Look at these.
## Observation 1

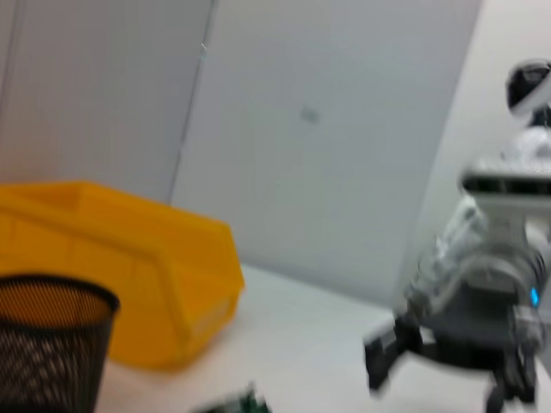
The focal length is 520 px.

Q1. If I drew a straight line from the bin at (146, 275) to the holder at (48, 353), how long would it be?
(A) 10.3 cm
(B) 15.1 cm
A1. (B) 15.1 cm

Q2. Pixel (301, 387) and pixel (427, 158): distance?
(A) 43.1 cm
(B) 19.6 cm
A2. (A) 43.1 cm

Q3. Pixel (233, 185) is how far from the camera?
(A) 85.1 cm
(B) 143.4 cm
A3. (A) 85.1 cm

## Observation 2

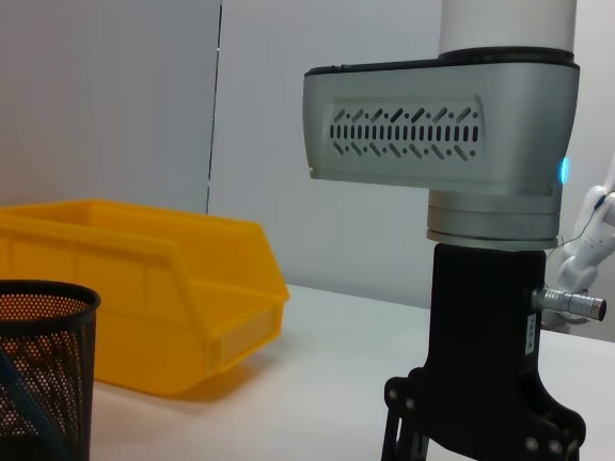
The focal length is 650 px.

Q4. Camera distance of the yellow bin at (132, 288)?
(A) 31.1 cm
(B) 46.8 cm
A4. (B) 46.8 cm

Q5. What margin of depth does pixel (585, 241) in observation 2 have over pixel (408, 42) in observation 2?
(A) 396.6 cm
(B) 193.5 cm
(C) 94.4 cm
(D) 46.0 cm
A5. (C) 94.4 cm

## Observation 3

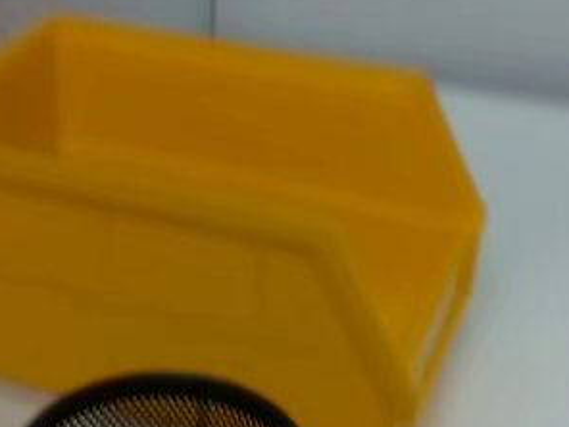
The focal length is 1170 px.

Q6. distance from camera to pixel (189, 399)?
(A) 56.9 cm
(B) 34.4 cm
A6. (B) 34.4 cm

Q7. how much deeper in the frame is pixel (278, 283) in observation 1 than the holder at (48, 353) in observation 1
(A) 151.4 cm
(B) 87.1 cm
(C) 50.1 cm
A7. (C) 50.1 cm

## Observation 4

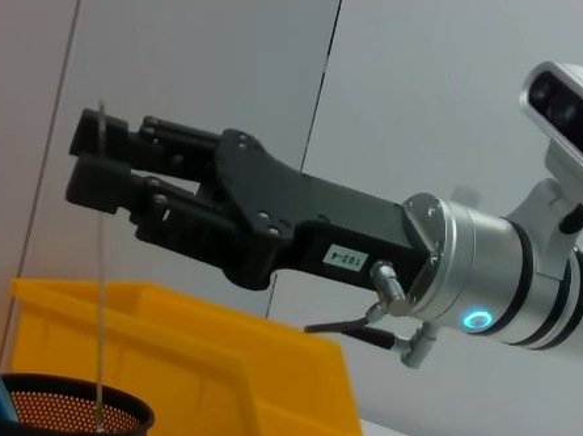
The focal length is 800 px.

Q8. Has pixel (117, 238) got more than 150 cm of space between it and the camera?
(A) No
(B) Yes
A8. (A) No

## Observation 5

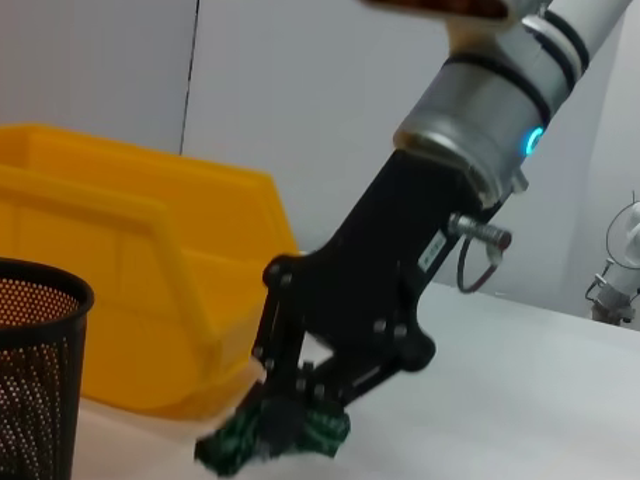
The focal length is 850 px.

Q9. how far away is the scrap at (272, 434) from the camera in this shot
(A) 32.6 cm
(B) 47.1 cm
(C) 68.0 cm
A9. (A) 32.6 cm

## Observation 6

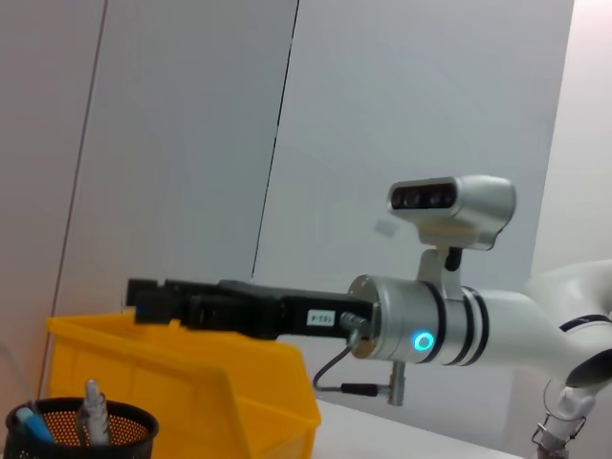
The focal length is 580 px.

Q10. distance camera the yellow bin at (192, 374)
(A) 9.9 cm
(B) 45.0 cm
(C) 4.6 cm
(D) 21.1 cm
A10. (B) 45.0 cm

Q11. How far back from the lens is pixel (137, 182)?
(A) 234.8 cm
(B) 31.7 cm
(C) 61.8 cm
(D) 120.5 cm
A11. (C) 61.8 cm

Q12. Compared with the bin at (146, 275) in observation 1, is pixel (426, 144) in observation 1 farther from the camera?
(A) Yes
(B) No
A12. (A) Yes

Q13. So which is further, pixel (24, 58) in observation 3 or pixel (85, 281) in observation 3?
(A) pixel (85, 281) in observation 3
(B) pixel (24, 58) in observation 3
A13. (B) pixel (24, 58) in observation 3

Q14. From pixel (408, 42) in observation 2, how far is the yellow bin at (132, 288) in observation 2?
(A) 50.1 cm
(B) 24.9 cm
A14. (A) 50.1 cm

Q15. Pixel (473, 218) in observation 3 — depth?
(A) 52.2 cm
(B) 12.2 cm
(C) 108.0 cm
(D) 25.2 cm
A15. (A) 52.2 cm

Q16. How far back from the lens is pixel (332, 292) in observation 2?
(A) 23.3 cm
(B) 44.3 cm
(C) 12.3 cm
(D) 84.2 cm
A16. (D) 84.2 cm

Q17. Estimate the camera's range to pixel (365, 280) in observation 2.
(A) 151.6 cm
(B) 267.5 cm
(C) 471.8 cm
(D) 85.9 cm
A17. (D) 85.9 cm

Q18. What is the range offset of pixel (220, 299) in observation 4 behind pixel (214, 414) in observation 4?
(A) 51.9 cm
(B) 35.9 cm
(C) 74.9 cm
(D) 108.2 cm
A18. (B) 35.9 cm

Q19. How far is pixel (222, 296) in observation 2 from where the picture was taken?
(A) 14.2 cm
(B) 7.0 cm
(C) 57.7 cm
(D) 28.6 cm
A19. (C) 57.7 cm

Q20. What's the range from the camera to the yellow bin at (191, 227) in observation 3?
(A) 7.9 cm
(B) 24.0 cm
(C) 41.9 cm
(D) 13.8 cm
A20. (C) 41.9 cm

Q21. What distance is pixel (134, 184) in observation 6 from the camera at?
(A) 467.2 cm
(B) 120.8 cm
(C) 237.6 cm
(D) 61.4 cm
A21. (D) 61.4 cm

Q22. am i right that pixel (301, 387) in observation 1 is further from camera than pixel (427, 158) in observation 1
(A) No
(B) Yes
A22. (A) No

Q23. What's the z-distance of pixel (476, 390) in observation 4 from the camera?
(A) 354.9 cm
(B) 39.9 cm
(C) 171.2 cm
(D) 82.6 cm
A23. (D) 82.6 cm

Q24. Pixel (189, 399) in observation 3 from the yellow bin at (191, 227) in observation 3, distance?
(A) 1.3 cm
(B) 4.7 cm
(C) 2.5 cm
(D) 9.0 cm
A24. (D) 9.0 cm

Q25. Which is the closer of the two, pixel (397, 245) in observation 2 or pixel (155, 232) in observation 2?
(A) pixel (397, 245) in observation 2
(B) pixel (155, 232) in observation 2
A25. (B) pixel (155, 232) in observation 2

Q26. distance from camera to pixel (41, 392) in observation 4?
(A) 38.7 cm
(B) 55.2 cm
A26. (A) 38.7 cm

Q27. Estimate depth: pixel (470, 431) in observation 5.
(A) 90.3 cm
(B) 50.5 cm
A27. (B) 50.5 cm

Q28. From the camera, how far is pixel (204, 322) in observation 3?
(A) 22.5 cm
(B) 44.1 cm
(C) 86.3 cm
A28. (B) 44.1 cm

